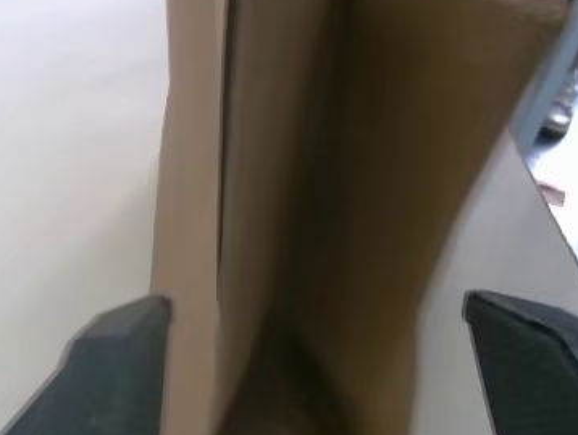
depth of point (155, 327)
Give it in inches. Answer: 3 in
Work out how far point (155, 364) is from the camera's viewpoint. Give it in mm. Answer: 84 mm
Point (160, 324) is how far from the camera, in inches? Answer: 3 in
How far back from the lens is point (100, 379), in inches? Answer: 3 in
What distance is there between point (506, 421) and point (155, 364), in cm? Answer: 5 cm
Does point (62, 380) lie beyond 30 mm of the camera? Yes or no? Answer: yes
